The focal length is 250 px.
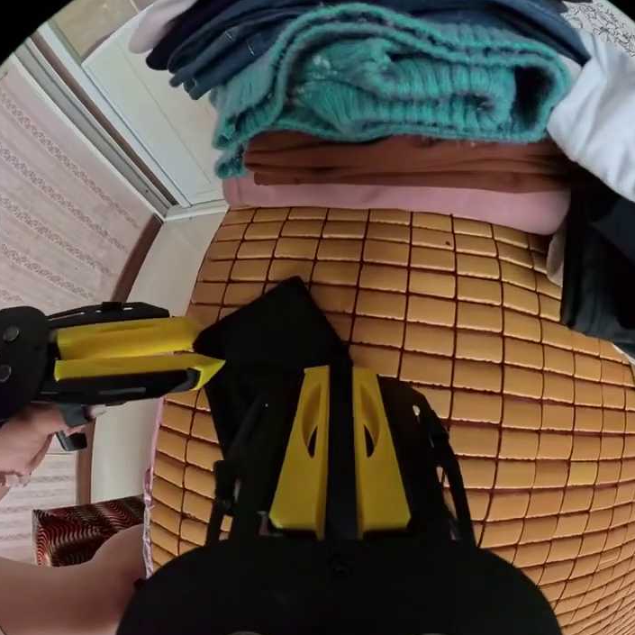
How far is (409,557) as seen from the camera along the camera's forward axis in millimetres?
34

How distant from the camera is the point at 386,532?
0.151 feet

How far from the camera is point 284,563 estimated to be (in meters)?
0.04

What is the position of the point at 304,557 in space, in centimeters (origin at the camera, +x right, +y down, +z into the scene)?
(-0.4, 4.9, 3.7)

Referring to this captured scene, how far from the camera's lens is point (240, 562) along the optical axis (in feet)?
0.12

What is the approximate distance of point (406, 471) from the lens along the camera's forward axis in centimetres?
6.1

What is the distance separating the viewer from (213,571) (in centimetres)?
3.3

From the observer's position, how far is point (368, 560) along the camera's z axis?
0.04 metres

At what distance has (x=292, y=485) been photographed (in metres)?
0.06

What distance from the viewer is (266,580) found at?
32mm
